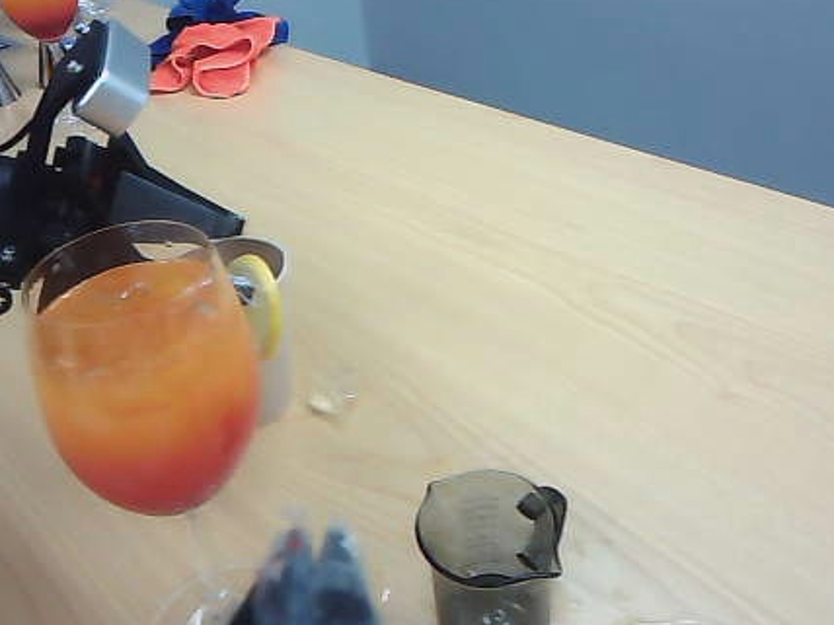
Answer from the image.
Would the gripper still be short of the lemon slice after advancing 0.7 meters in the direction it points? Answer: No
